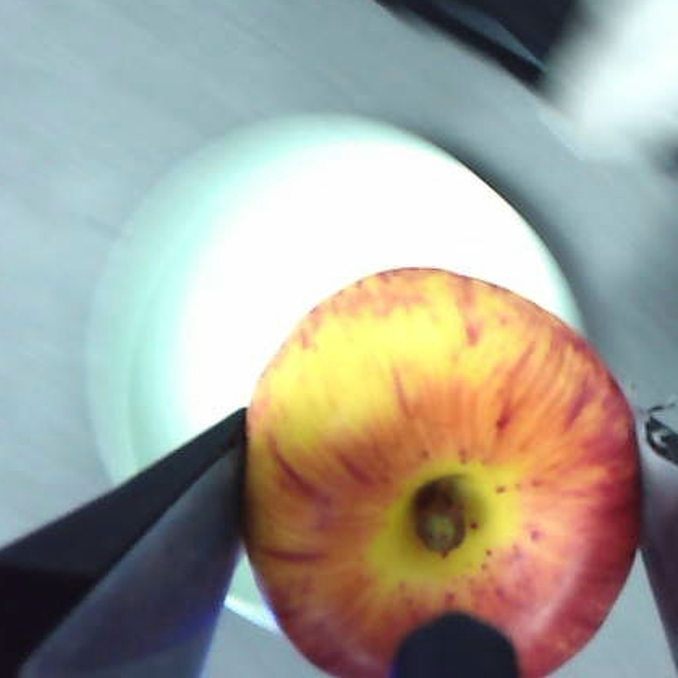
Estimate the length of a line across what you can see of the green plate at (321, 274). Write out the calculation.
Physical size ~ 20.6 cm
Edge pixels: (86, 336), (504, 199)
Size in pixels = sqrt((504 - 86)**2 + (336 - 199)**2) = 440 px
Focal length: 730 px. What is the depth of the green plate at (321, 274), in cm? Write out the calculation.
Depth = focal length * physical size / size in pixels = 730 * 20.6 / 440 = 34.2 cm
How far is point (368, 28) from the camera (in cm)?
34.7
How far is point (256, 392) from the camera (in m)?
0.12
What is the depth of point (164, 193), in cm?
35.0
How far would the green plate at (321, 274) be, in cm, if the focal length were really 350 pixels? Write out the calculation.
Depth = focal length * physical size / size in pixels = 350 * 20.6 / 440 = 16.4 cm
